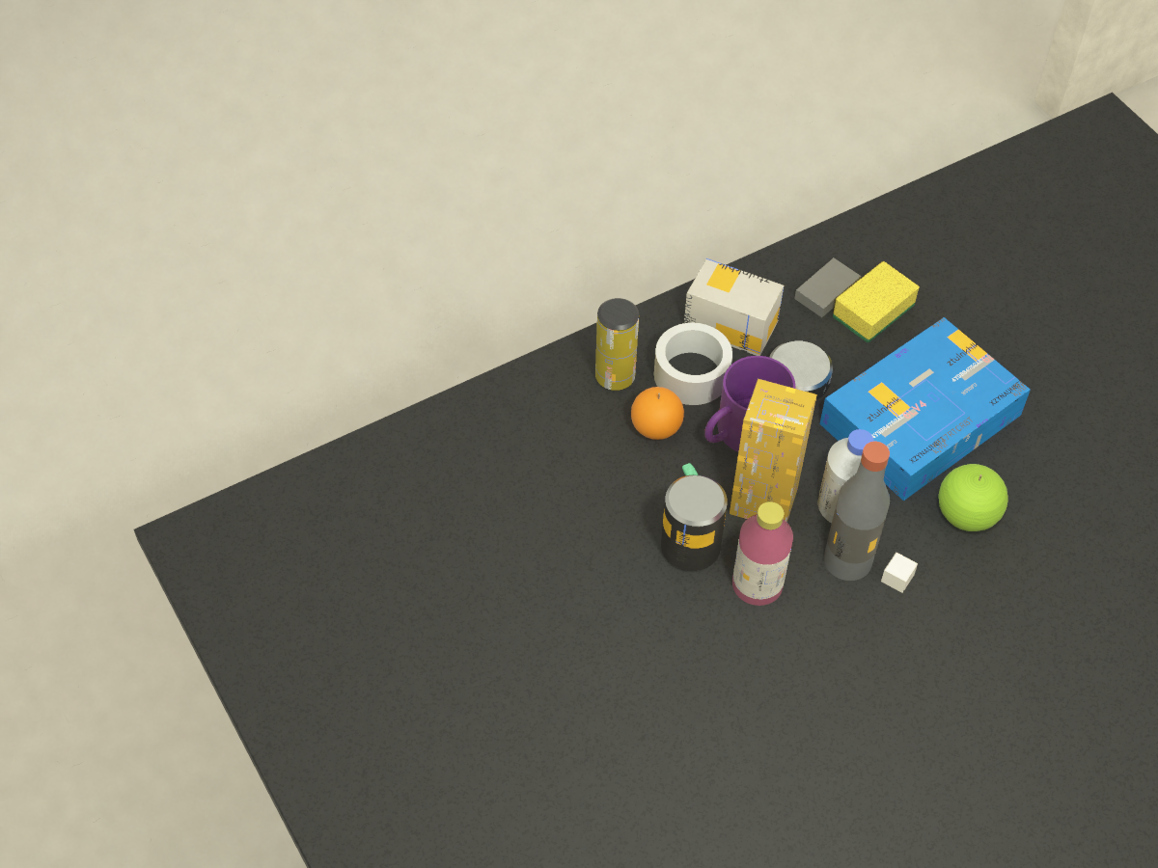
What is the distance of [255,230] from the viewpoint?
11.647 feet

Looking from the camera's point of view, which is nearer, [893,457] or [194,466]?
[893,457]

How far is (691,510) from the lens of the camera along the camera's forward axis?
6.762 ft

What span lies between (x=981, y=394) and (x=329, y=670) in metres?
0.894

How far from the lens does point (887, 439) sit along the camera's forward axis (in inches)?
86.27

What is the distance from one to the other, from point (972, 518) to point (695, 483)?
348mm

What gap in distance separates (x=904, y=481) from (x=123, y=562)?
4.999ft

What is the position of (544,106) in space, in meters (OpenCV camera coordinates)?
(-0.074, -0.710, 3.774)

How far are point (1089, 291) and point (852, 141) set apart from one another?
1383mm

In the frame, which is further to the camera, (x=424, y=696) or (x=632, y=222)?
(x=632, y=222)

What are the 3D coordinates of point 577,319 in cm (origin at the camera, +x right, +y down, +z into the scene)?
(-0.3, -22.5, 342.4)

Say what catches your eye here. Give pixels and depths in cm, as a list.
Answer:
- can [806, 366]: 228.7 cm
- block [898, 572]: 211.0 cm

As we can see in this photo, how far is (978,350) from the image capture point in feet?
7.472

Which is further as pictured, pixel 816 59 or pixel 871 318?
pixel 816 59

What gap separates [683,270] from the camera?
3.503m

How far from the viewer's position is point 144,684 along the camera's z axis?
2.943 meters

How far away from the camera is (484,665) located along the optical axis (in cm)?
206.0

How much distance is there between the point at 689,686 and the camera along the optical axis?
2.048 meters
